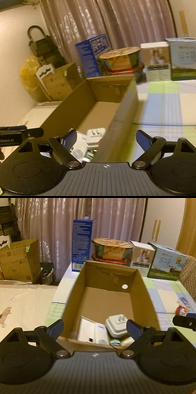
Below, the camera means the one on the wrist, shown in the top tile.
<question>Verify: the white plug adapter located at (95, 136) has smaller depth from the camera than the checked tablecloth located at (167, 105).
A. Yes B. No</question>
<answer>A</answer>
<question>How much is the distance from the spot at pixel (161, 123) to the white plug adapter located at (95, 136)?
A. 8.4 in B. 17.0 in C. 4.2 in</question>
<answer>A</answer>
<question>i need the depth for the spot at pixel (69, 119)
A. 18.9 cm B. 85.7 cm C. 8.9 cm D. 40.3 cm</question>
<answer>D</answer>
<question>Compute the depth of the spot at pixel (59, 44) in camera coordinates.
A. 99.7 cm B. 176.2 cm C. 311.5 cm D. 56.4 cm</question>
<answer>B</answer>
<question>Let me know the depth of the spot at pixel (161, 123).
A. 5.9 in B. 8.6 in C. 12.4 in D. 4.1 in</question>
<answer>C</answer>
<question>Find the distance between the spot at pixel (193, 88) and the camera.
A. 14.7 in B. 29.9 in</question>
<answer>A</answer>
